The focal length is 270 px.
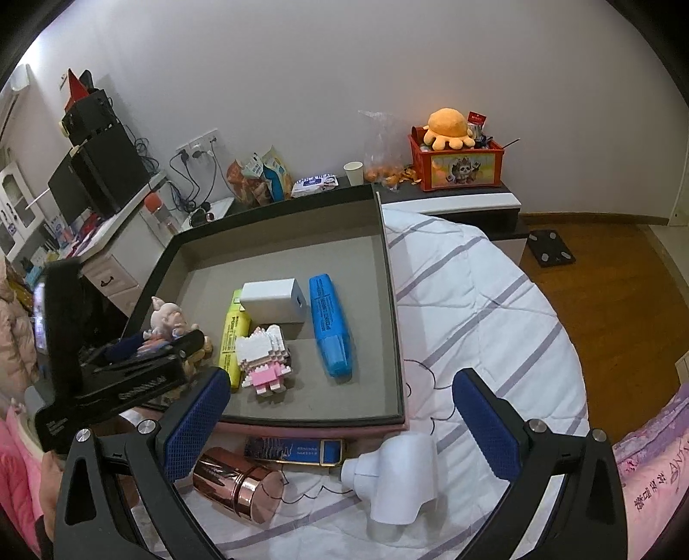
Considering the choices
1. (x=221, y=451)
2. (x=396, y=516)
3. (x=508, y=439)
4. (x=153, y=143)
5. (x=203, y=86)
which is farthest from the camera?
(x=153, y=143)

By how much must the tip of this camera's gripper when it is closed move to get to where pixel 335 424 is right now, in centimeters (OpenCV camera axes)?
(-0.3, 3.2, 0.0)

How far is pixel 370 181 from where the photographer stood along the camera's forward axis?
97.7cm

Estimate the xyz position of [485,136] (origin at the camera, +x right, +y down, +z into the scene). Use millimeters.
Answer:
(553, -601, 762)

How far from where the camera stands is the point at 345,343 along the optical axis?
20.2cm

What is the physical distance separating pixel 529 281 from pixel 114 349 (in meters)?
0.411

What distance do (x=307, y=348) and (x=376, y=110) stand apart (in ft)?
3.250

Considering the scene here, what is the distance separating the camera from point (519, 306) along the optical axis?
198 mm

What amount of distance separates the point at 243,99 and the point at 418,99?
68.3cm

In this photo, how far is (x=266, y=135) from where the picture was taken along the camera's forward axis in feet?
3.035

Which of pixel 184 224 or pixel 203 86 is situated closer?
pixel 203 86

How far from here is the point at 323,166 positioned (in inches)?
41.02

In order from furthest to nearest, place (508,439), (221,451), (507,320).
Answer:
(507,320) > (221,451) > (508,439)

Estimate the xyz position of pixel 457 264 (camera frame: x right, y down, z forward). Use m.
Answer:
(0.115, -0.030, 0.242)

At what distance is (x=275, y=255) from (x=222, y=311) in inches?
3.67

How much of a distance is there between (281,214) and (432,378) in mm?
236

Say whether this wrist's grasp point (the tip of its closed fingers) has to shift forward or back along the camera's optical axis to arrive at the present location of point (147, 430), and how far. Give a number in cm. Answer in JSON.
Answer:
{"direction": "back", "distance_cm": 7.0}

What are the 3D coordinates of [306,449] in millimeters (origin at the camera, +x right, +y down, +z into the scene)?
(-23, 106, 161)

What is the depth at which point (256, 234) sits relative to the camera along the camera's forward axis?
1.027 ft

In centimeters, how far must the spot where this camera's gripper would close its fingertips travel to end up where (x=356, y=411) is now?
7.2

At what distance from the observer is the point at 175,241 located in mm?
320

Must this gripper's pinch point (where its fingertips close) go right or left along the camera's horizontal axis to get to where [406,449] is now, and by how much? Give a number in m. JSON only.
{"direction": "right", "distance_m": 0.034}

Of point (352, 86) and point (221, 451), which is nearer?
point (221, 451)

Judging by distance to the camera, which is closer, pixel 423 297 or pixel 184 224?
pixel 423 297

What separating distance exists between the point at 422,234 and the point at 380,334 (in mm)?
130

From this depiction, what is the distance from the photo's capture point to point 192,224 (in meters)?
1.025

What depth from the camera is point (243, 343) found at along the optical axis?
206 millimetres
